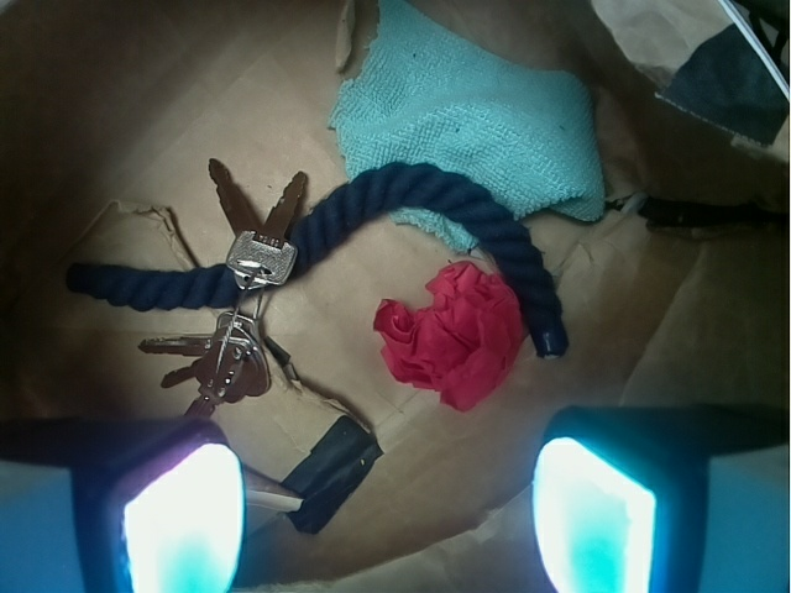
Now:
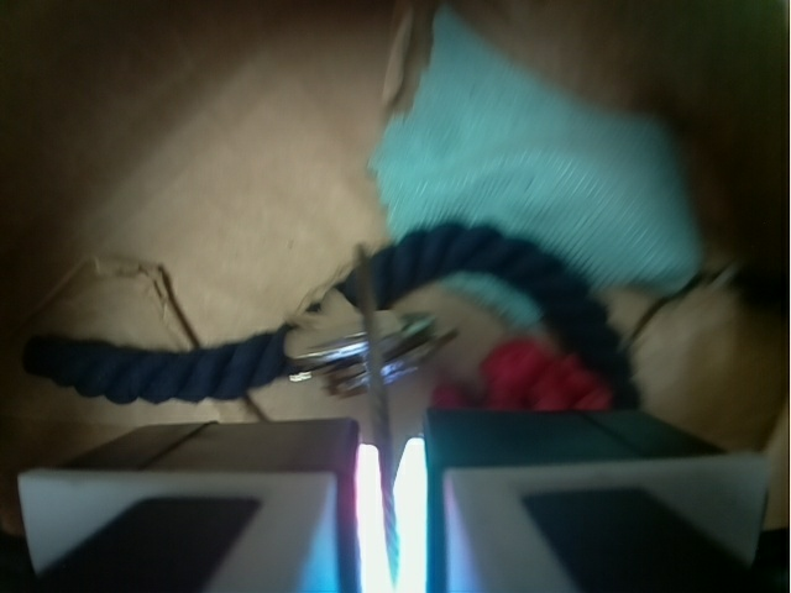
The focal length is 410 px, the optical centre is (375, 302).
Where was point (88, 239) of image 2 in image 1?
[113, 187]
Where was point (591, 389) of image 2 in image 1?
[503, 297]
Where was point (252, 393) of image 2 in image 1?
[239, 303]
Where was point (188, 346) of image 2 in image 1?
[191, 267]
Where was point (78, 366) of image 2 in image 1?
[108, 283]
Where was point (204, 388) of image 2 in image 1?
[202, 297]
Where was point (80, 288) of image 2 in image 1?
[109, 226]
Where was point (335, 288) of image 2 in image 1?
[302, 221]
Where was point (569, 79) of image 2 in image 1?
[498, 40]
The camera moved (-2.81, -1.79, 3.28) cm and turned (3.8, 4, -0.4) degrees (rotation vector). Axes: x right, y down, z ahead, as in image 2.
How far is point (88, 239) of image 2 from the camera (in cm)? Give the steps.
Match in image 1: (113, 187)
Lens distortion: too large to triangulate
Estimated depth ≈ 13.0 cm
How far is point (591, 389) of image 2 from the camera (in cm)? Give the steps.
Match in image 1: (503, 297)
Lens distortion: small
Corrected for the turn = (503, 297) rotated by (-3.8, -4, 0.4) degrees = (472, 325)
Parallax in x = 472 − 591 = -119 px
Pixels from centre = 472 − 375 = 97 px
Depth = (focal length × move right − pixels from centre × move ahead) / parallax = (410 × (-2.81) − 97 × 3.28) / (-119) = (-1152.1 − 318.16) / (-119) = -1470.26 / (-119) = 12.4 cm
